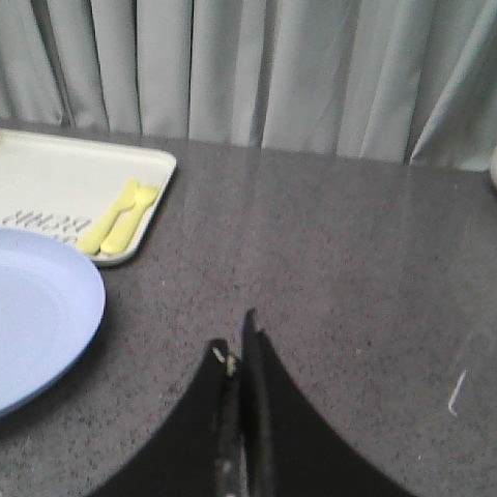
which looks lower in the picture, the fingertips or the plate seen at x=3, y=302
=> In the picture, the fingertips appear lower than the plate seen at x=3, y=302.
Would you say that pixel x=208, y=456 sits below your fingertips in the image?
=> Yes.
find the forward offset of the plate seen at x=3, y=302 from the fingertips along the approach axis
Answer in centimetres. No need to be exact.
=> About 28 cm.
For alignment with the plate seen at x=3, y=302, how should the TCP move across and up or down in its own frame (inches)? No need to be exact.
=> Go 7 in to the left and 5 in down.
